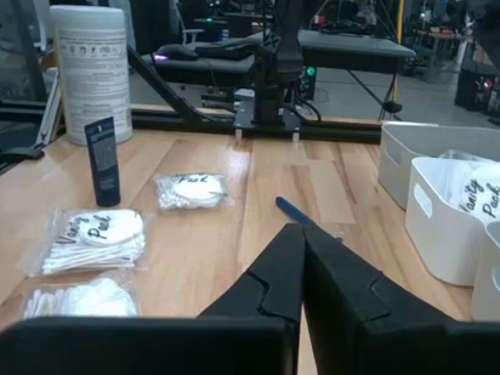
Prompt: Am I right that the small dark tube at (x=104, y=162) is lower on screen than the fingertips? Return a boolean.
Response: False

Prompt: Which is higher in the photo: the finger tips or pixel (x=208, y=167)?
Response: Pixel (x=208, y=167)

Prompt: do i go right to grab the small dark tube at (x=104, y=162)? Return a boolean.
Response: False

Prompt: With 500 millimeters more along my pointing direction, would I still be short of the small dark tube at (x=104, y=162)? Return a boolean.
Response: False

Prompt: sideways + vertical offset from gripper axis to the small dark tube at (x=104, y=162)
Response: 198 millimeters left / 90 millimeters down

